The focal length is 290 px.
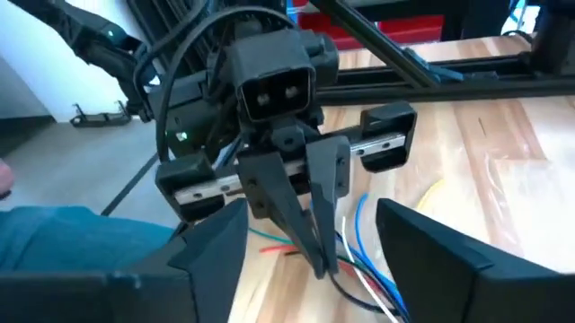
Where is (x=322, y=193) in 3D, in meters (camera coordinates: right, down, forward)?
(0.021, 0.019, 0.175)

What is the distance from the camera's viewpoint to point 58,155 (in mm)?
2308

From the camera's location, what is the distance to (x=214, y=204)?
0.220 metres

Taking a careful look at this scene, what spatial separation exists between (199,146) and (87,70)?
2.622 m

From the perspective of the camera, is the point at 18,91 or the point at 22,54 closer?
the point at 22,54

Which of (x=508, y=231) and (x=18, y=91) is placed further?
(x=18, y=91)

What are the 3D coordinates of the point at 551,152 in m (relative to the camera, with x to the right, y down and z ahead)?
(0.238, -0.008, 0.261)

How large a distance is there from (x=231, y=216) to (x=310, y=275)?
16.0cm

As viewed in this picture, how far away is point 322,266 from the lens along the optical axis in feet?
0.507

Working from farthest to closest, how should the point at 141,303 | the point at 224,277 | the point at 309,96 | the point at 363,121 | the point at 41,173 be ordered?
1. the point at 41,173
2. the point at 363,121
3. the point at 309,96
4. the point at 224,277
5. the point at 141,303

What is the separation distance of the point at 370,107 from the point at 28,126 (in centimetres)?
372.3

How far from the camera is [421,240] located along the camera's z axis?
0.250ft

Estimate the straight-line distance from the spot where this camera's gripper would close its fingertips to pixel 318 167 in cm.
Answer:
7.4

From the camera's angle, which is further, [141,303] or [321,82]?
[321,82]

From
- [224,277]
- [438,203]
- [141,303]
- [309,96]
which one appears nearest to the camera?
[141,303]

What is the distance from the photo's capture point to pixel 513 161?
0.859 ft

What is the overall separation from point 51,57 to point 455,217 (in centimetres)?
295.8

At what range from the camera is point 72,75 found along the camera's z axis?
233.6cm

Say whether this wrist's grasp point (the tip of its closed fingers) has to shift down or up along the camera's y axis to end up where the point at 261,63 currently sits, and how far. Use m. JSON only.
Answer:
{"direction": "up", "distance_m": 0.073}

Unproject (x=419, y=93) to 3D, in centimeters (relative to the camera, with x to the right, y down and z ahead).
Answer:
(16.1, -8.3, 35.7)

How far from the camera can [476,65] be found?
364 millimetres

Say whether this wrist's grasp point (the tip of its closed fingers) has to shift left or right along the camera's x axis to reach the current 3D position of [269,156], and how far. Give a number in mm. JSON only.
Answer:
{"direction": "left", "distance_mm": 22}

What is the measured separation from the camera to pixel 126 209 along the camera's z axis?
1.620 m

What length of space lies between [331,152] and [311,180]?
0.022 m

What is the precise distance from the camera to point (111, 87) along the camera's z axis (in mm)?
2371

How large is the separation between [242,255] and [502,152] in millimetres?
285

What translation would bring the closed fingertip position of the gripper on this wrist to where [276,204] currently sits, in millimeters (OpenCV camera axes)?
(-18, 7, 65)
